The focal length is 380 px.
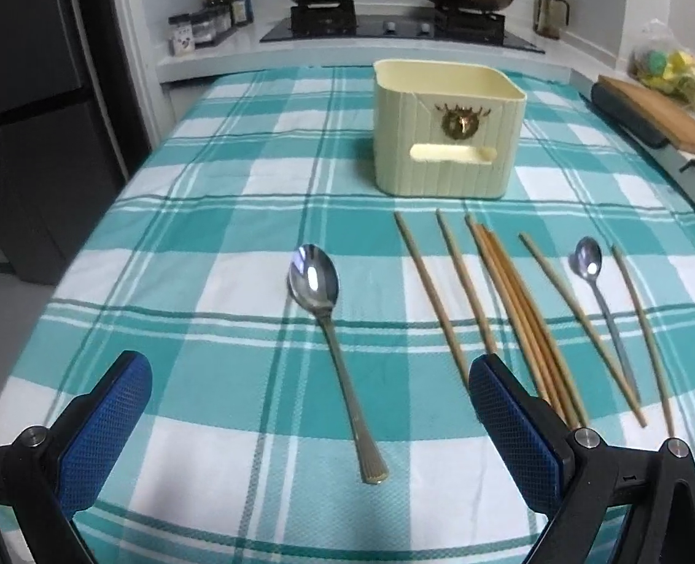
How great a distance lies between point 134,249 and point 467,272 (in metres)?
0.334

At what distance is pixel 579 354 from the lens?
0.268 meters

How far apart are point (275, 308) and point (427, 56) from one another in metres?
0.706

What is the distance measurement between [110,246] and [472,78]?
0.478m

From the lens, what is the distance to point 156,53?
70.2 cm

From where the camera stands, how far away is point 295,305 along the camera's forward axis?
12.16 inches

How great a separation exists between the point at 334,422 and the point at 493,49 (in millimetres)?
895

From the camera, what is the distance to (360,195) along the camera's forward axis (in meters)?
0.413

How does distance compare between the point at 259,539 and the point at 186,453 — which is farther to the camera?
the point at 186,453

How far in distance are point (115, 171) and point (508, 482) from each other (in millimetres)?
1076

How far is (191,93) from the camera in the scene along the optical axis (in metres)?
0.784

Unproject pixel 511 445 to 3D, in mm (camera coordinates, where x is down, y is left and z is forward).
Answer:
(44, -44, 88)

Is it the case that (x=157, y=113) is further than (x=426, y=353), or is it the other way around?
(x=157, y=113)

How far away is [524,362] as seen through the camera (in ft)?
0.877

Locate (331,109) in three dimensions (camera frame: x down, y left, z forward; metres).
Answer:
(-0.286, 0.023, 0.585)

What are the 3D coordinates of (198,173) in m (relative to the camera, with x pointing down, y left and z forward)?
(-0.140, 0.191, 0.448)

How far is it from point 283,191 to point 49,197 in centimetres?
102.1

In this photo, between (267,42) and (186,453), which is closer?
(186,453)

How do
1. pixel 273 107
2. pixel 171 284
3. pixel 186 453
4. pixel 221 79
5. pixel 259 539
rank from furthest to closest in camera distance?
pixel 221 79 > pixel 273 107 > pixel 171 284 > pixel 186 453 > pixel 259 539

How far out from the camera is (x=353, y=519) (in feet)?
0.636

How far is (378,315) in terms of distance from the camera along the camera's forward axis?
0.302 metres

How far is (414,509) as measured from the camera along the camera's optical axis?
7.75 inches

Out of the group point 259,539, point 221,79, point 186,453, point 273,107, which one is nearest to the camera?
point 259,539
